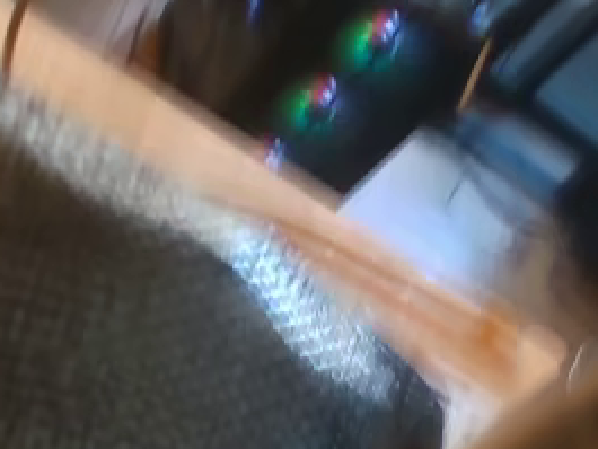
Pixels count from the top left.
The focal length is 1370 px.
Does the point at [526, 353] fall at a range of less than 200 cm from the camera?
Yes.
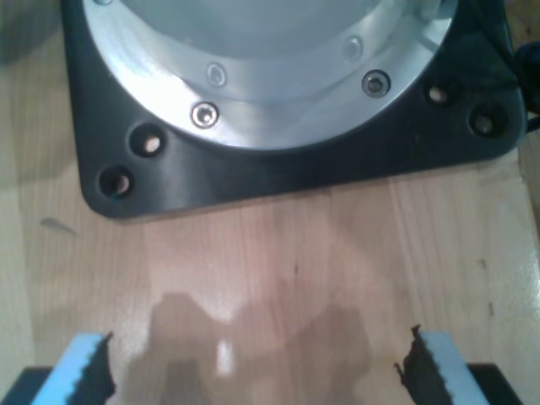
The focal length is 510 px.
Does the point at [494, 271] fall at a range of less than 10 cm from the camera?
No.
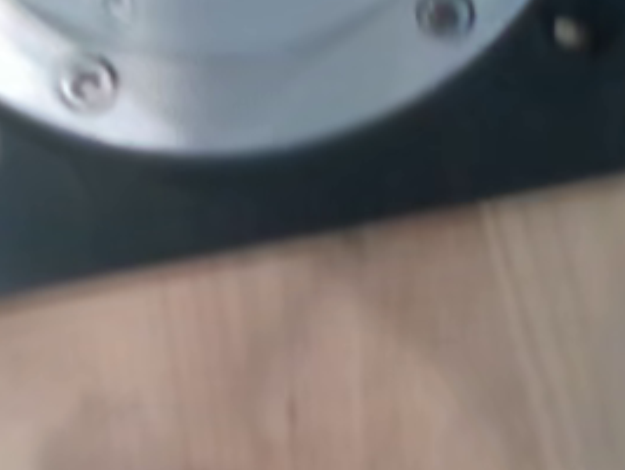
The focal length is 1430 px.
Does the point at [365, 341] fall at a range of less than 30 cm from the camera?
Yes.
